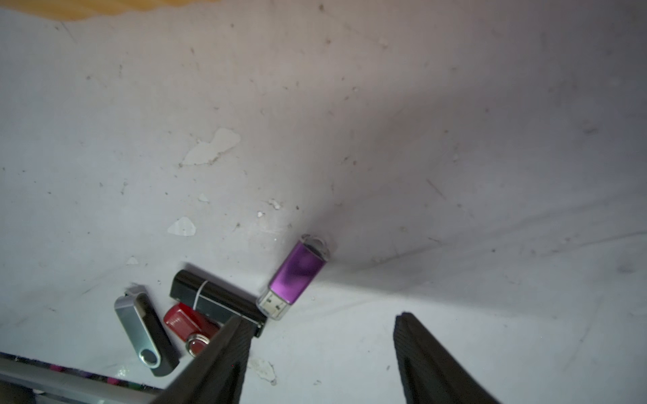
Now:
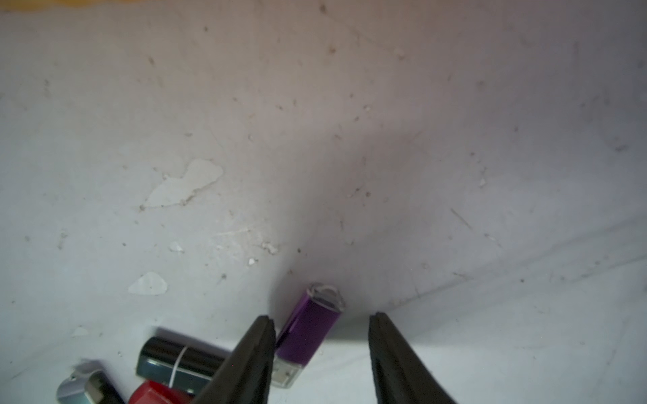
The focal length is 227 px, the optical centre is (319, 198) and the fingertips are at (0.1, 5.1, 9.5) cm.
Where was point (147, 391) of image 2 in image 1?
[177, 311]
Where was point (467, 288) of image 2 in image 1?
[442, 253]
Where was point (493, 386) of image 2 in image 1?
[467, 347]
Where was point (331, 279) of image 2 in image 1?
[321, 234]
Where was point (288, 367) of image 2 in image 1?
[279, 301]
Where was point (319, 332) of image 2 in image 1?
[307, 275]
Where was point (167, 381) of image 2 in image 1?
[192, 304]
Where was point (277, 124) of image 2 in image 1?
[283, 101]
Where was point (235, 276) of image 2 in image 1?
[246, 226]
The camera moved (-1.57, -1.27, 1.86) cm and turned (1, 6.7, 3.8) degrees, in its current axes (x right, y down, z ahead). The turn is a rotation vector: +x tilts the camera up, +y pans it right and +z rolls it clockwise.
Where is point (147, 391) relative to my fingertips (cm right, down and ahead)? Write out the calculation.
Same point in image 1: (177, 311)
Lens distortion: small
Without the rotation = (177, 311) rotated by (-1, -6.7, -3.8) degrees = (144, 337)
Parallax in y = 337 − 391 = -54 px
Pixels from centre = 337 − 198 = 139 px
Depth = (focal length × move down − pixels from centre × move ahead) / parallax = (227 × (-1.27) − 139 × 1.86) / (-54) = (-288.29 − 258.54) / (-54) = -546.83 / (-54) = 10.1 cm
Right of the camera ≈ -7.7 cm
Down from the camera ≈ 8.0 cm
Offset = (right, down, depth) − fingertips = (-7.7, 8.0, 10.1) − (0.1, 5.1, 9.5) = (-7.8, 2.9, 0.6) cm
Would closing now pinch that exact spot? no
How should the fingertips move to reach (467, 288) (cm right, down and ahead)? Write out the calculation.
Same point in image 1: (442, 253)
Lens distortion: small
Without the rotation = (442, 253) rotated by (-1, -6.7, -3.8) degrees = (413, 247)
Parallax in x = 413 − 467 = -54 px
Pixels from centre = 413 − 319 = 94 px
Depth = (focal length × move right − pixels from centre × move ahead) / parallax = (227 × (-1.57) − 94 × 1.86) / (-54) = (-356.39 − 174.84) / (-54) = -531.23 / (-54) = 9.8 cm
Right of the camera ≈ 6.4 cm
Down from the camera ≈ 3.6 cm
Offset = (right, down, depth) − fingertips = (6.4, 3.6, 9.8) − (0.1, 5.1, 9.5) = (6.3, -1.5, 0.3) cm
Would closing now pinch that exact spot? no
